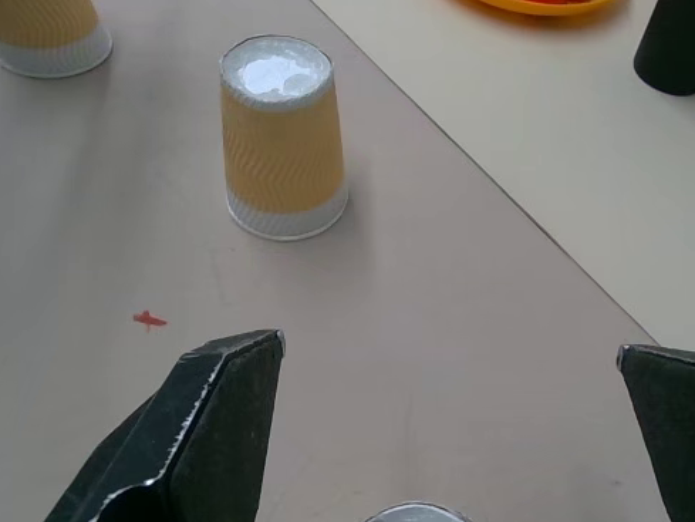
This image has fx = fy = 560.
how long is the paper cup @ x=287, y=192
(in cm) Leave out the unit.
10.2
